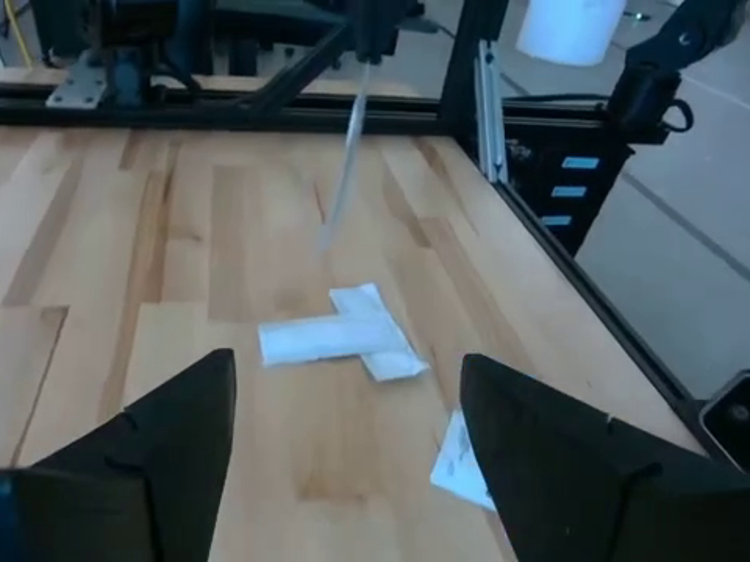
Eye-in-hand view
For the fingertips to be even with the long narrow pale strip packet, the arm must advance 29 cm.
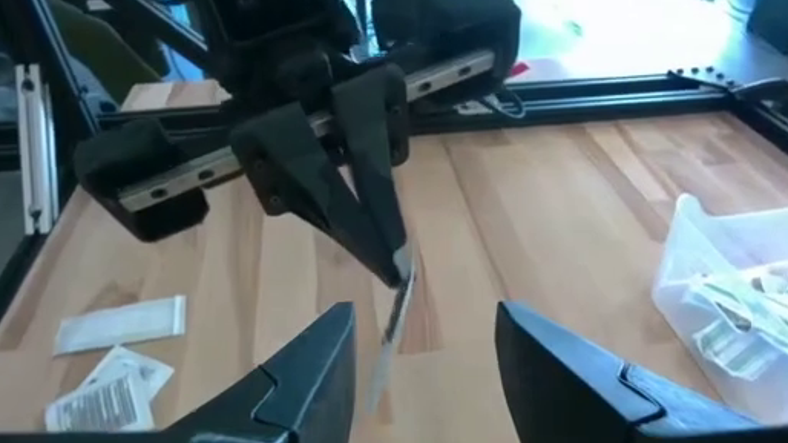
For the fingertips to be even with the white printed packet at [108, 406], the arm must advance 15 cm.
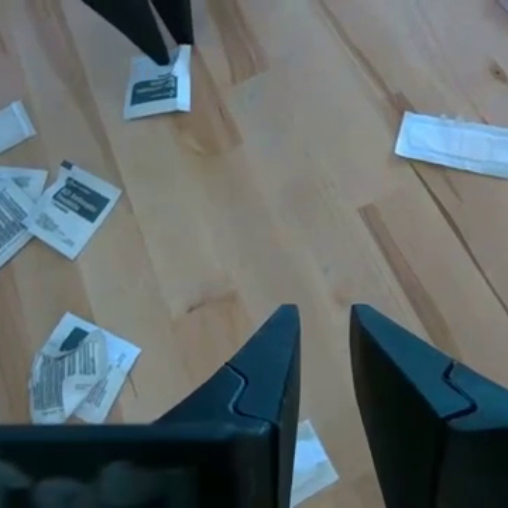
For the fingertips to be even with the long narrow pale strip packet at [481, 148], the arm must advance 20 cm.
